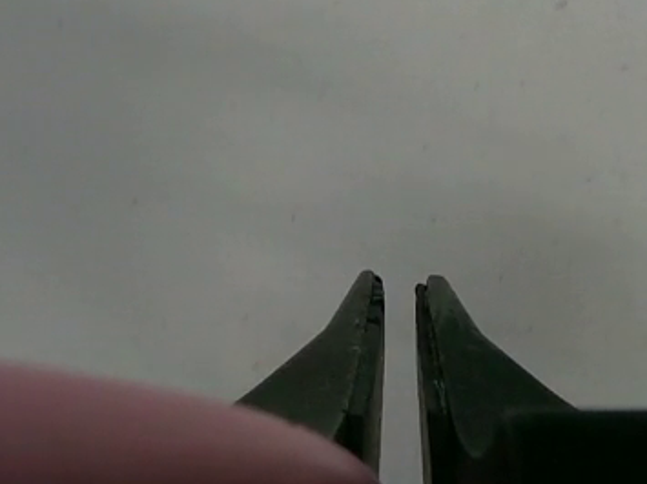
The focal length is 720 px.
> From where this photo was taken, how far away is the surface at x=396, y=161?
0.264 metres.
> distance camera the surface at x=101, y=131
0.349 metres.
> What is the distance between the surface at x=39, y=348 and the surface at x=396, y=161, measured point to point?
0.188 metres.
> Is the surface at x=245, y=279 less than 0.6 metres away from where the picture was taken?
Yes.
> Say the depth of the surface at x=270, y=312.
0.281 metres.
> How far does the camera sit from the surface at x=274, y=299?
0.281 metres.
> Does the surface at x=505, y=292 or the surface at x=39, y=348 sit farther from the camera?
The surface at x=39, y=348.
